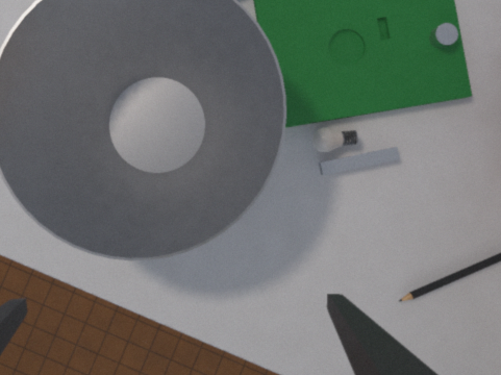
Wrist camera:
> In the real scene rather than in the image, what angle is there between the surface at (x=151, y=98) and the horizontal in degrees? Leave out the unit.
0
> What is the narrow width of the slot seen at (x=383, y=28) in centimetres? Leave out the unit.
0.9
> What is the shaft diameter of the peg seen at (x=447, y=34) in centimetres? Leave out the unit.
2.0
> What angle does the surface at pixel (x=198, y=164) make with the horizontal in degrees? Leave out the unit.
60
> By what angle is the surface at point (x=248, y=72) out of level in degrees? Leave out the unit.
61
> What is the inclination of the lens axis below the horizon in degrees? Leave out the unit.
85
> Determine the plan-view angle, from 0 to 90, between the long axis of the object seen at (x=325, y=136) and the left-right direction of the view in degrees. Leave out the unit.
5
